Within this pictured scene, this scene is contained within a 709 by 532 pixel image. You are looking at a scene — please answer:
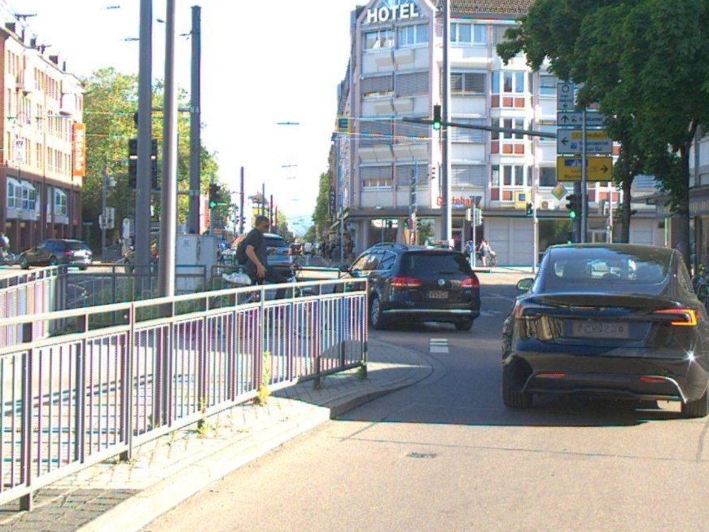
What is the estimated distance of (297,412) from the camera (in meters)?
10.7

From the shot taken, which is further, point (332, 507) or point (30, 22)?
point (30, 22)

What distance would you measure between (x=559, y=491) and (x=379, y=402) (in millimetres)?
4024

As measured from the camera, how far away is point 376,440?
32.9ft

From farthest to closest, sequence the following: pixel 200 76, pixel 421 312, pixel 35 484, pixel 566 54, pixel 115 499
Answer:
pixel 566 54 → pixel 200 76 → pixel 421 312 → pixel 115 499 → pixel 35 484

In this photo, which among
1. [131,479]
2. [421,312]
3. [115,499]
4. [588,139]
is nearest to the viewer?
[115,499]

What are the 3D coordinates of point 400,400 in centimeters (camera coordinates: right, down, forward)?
(43, 118, 1219)

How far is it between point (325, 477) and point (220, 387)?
157 centimetres

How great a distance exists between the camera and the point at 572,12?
31556 millimetres

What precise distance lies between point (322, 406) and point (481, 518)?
12.1ft

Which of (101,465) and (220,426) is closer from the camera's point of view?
(101,465)

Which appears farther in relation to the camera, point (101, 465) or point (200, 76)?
point (200, 76)

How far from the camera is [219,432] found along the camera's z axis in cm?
949

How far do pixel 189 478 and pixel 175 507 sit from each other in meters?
0.44

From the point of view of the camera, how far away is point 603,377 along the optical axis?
10.6 meters

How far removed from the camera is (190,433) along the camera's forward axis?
31.1ft

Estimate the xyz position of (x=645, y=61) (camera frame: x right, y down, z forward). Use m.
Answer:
(5.72, -3.81, 25.43)

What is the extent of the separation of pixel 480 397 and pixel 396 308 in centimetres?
948

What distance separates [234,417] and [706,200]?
33082mm

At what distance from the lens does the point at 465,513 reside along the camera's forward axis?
7.58 metres

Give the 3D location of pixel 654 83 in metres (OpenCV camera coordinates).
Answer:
(5.76, -3.33, 24.88)

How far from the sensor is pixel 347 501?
776 cm

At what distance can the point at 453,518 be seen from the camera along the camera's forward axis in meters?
7.49
